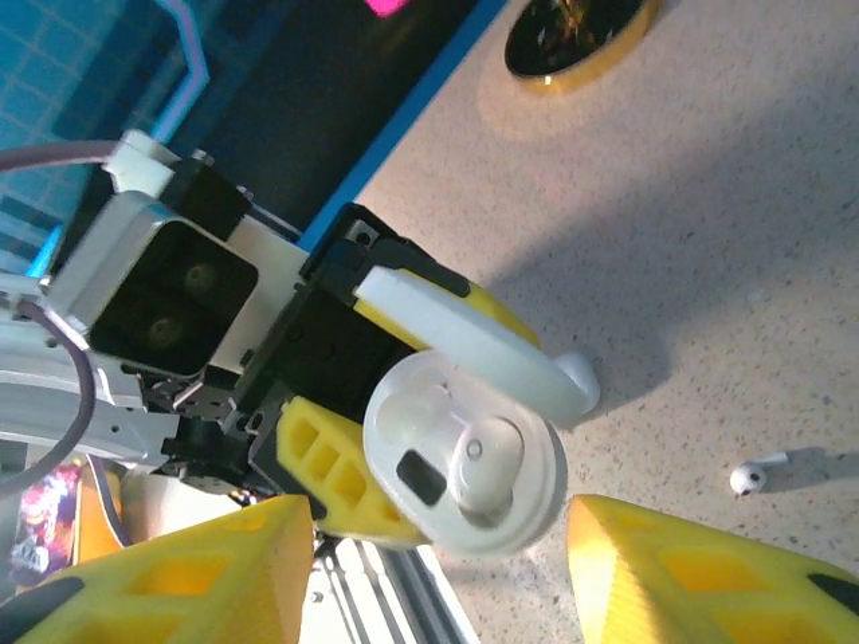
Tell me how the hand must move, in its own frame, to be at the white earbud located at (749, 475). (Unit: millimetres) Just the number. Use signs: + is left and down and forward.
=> [-164, 117, 142]
